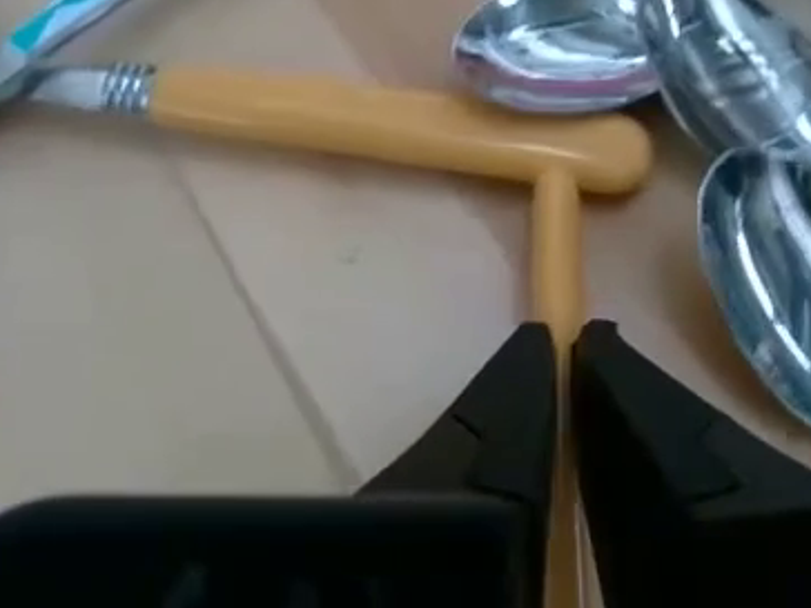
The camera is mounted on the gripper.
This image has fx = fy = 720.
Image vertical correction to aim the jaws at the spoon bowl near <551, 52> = up
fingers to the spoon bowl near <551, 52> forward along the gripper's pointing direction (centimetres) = 5
